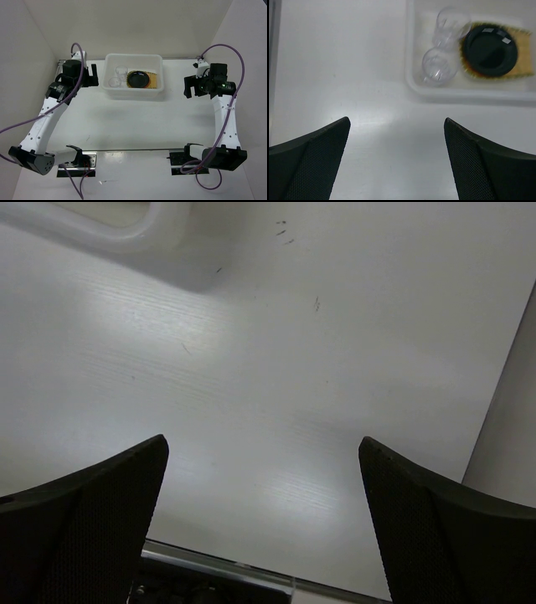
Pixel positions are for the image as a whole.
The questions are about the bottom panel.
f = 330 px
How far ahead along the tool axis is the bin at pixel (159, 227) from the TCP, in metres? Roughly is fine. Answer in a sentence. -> The gripper's remaining advance to be level with the bin at pixel (159, 227) is 0.18 metres.
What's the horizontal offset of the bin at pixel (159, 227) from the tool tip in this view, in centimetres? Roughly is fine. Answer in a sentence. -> The arm's lateral step to align the jaws with the bin at pixel (159, 227) is 8 centimetres to the left.
